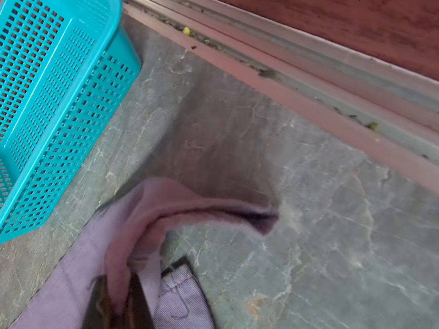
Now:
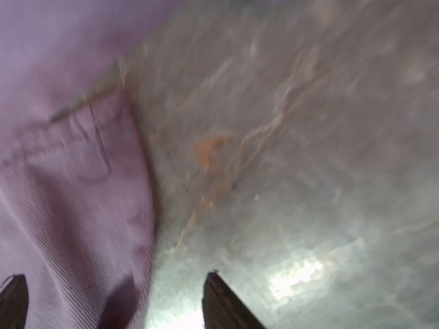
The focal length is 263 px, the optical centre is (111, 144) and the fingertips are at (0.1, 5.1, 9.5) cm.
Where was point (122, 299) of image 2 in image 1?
out of view
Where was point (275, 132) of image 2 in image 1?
[289, 295]
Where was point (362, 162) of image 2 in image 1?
[346, 316]
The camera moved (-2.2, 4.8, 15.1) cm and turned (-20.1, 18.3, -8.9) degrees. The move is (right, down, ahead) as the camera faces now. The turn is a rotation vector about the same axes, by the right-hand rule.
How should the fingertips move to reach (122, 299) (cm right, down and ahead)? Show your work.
In image 1: out of view, so can't triangulate
Depth ≈ 14.4 cm
Right of the camera ≈ 0.6 cm
Down from the camera ≈ 7.9 cm
From the fingertips = (right, down, depth) − fingertips = (0.6, 7.9, 14.4) − (0.1, 5.1, 9.5) = (0.5, 2.8, 4.9) cm
Would closing now pinch that exact spot? no
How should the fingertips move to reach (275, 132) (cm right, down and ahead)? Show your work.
In image 1: (289, 295)
Lens distortion: small
Without the rotation = (289, 295) rotated by (20.1, -18.3, 8.9) degrees = (159, 192)
Shift in x = 159 − 275 = -116 px
Pixels from centre = 159 − 111 = 48 px
Depth = (focal length × move right − pixels from centre × move ahead) / shift = (263 × (-2.2) − 48 × 15.1) / (-116) = (-578.6 − 724.8) / (-116) = -1303.4 / (-116) = 11.2 cm
Right of the camera = (x − centre x) × depth / focal length = (275 − 111) × 11.2 / 263 = 7.0 cm
Down from the camera = (y − centre y) × depth / focal length = (132 − 144) × 11.2 / 263 = -0.5 cm
From the fingertips = (right, down, depth) − fingertips = (7.0, -0.5, 11.2) − (0.1, 5.1, 9.5) = (6.9, -5.6, 1.7) cm
Would closing now pinch that exact spot? no
